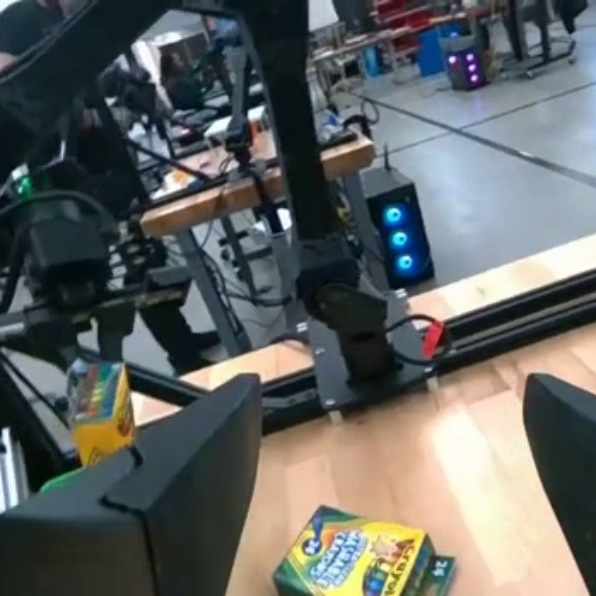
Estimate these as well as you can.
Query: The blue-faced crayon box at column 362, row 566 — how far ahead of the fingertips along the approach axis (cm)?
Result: 20.2 cm
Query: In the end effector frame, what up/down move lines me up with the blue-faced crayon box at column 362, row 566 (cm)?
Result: down: 25.3 cm
